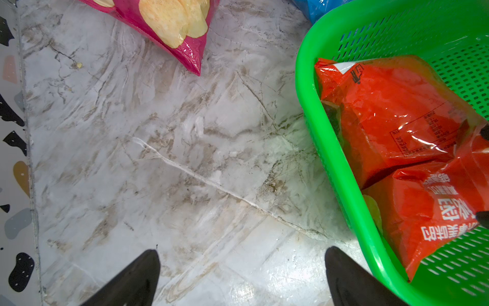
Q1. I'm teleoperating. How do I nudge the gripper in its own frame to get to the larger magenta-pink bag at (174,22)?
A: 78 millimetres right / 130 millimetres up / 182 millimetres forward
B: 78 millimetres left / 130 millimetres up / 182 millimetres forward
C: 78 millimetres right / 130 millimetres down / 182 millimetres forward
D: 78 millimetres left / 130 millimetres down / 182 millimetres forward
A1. B

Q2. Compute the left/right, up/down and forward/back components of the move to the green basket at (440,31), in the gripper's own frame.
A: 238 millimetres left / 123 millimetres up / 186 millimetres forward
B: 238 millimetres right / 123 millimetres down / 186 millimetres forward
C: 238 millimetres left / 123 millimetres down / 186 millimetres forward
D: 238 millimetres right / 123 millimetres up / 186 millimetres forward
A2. D

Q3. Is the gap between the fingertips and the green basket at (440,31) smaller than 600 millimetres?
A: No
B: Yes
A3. B

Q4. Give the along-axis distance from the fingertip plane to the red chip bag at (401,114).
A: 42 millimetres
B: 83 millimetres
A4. B

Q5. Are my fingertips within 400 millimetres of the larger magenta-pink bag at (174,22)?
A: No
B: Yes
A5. B

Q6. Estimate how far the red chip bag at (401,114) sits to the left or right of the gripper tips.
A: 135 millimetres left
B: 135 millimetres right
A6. B

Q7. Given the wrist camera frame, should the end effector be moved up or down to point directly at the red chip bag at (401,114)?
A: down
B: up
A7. B

